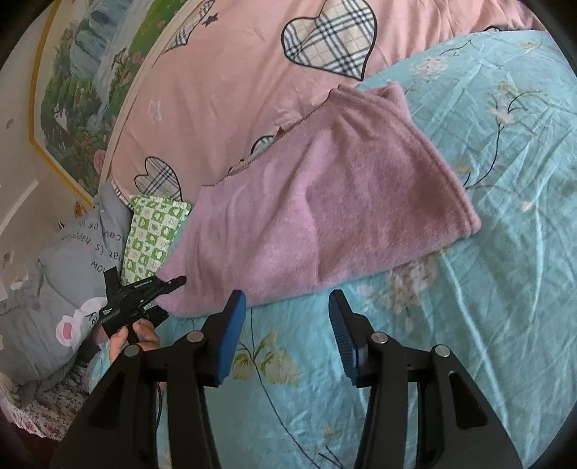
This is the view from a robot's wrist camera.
**Question:** Quick one: depth of pixel (301, 164)? Measure in cm. No need to be exact. Say it as you would aloud.
**Answer:** twenty-six centimetres

**Question:** Guess how far the green checked pillow is from the lens. Measure in cm. No need to be exact. Say it as you would aloud.
**Answer:** fifty-nine centimetres

**Question:** How far are pixel (181, 315) and pixel (444, 105) from each other? Measure in cm. No need to be exact. Say it as you would aloud.
**Answer:** forty-eight centimetres

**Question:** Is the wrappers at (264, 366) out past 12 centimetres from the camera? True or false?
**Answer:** not in frame

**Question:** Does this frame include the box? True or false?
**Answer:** false

